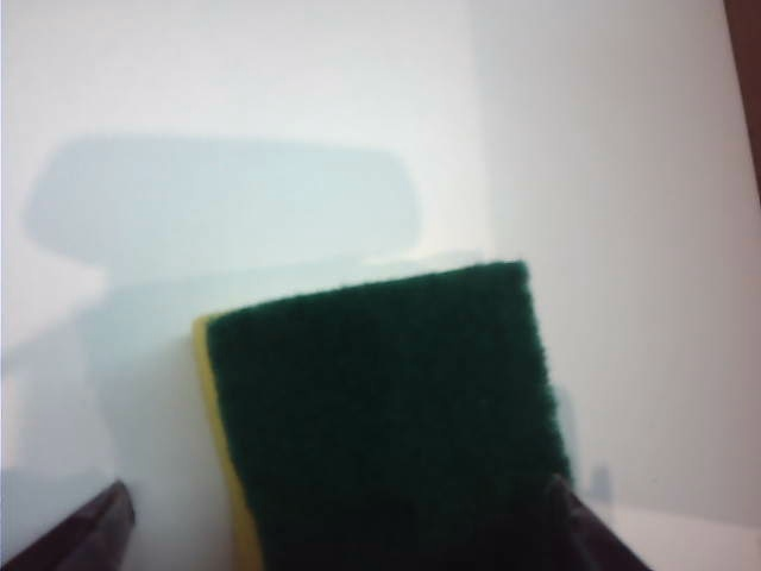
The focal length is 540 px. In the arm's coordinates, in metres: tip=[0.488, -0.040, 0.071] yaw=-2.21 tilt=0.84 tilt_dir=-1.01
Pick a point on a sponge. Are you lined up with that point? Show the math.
Sponge: pixel (381, 416)
Going straight down, the gripper lands at: (337, 503)
Error right in the image ≈ 0.006 m
Error up in the image ≈ 0.015 m
Image right, in the arm's axes = (cos(yaw), sin(yaw)) = (cos(-2.21), sin(-2.21)) = (-0.597, -0.803)
Image up, in the arm's axes = (-sin(yaw), cos(yaw)) = (0.803, -0.597)
Move = error right × image right + error up × image up = 0.006 × (-0.597, -0.803) + 0.015 × (0.803, -0.597) = (0.008, -0.014) m
Target = tip + move = (0.488, -0.040) + (0.008, -0.014) = (0.496, -0.054) m
Distance to move = √(0.008² + (-0.014)²) = 0.016 m
Lined up (within 0.02 m)? 0.016 < 0.02, so yes
